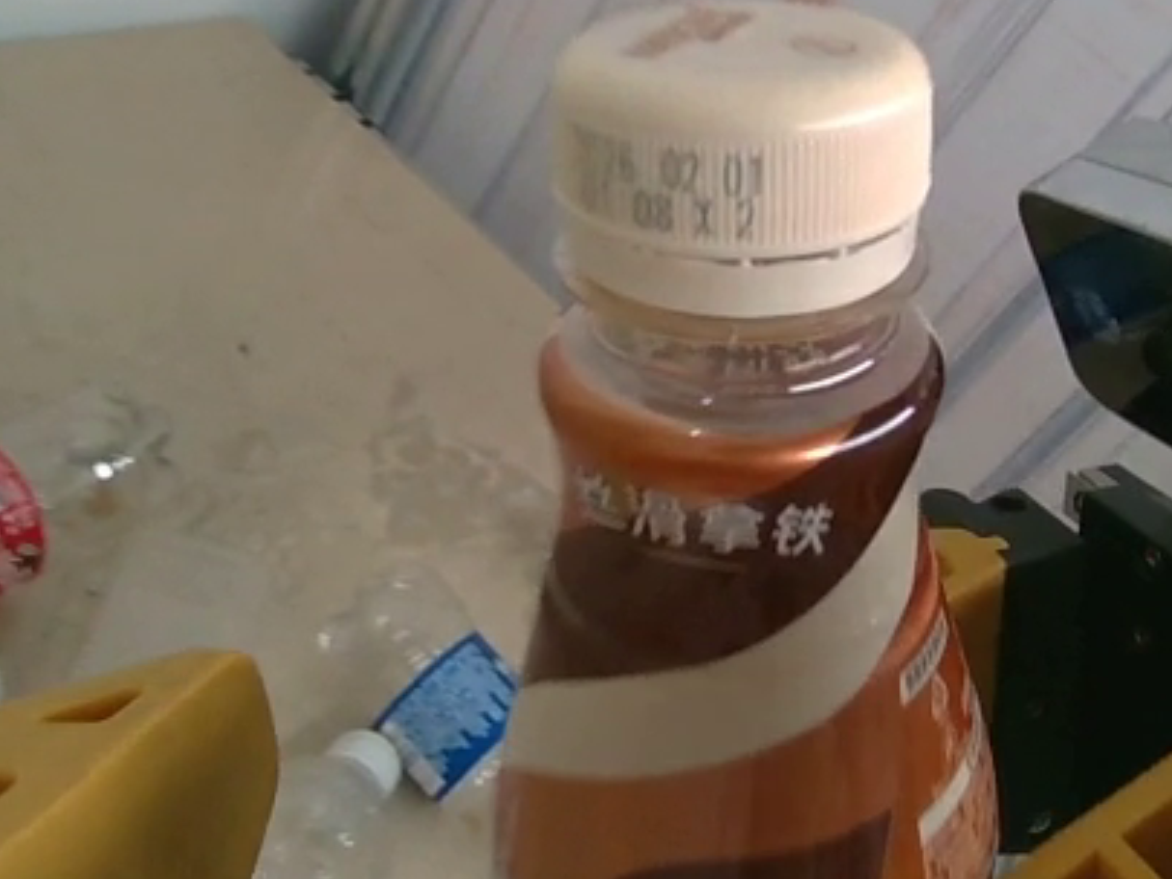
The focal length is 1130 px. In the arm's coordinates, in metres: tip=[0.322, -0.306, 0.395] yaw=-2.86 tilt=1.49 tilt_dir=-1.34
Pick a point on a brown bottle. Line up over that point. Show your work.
Brown bottle: at (739, 545)
Where the gripper would land: (634, 797)
Error right in the picture ≈ -0.004 m
Error up in the picture ≈ 0.006 m
Picture right, in the arm's axes = (cos(yaw), sin(yaw)) = (cos(-2.86), sin(-2.86)) = (-0.961, -0.278)
Picture up, in the arm's axes = (-sin(yaw), cos(yaw)) = (0.278, -0.961)
Move = error right × picture right + error up × picture up = -0.004 × (-0.961, -0.278) + 0.006 × (0.278, -0.961) = (0.006, -0.005) m
Target = tip + move = (0.322, -0.306) + (0.006, -0.005) = (0.328, -0.311) m
Length of the move = √(0.006² + (-0.005)²) = 0.008 m
Lined up to begin with (within 0.02 m)? 0.008 < 0.02, so yes
